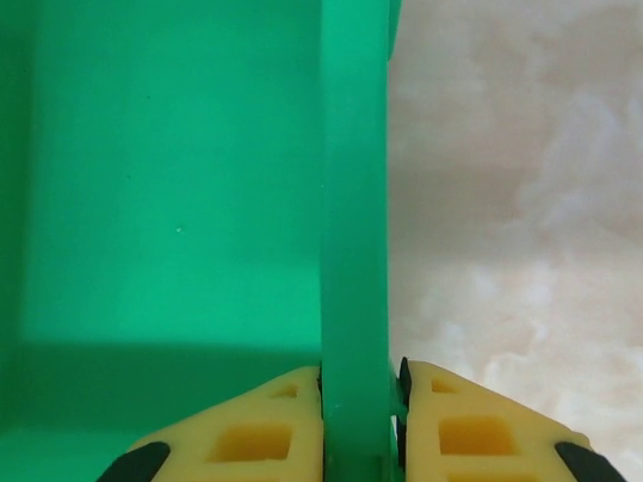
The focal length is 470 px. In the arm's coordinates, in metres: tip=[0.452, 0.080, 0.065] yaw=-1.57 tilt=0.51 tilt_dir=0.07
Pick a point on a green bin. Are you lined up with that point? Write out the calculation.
Green bin: pixel (184, 74)
Where the gripper would land: (363, 391)
Offset right in the image ~ -0.057 m
Offset up in the image ~ 0.082 m
Image right, in the arm's axes = (cos(yaw), sin(yaw)) = (cos(-1.57), sin(-1.57)) = (0.001, -1.000)
Image up, in the arm's axes = (-sin(yaw), cos(yaw)) = (1.000, 0.001)
Move = offset right * image right + offset up * image up = -0.057 * (0.001, -1.000) + 0.082 * (1.000, 0.001) = (0.082, 0.057) m
New position = tip + move = (0.452, 0.080) + (0.082, 0.057) = (0.534, 0.137) m
Length of the move = sqrt(0.082**2 + 0.057**2) = 0.100 m
Lined up (within 0.02 m)? 0.100 >= 0.02, so no
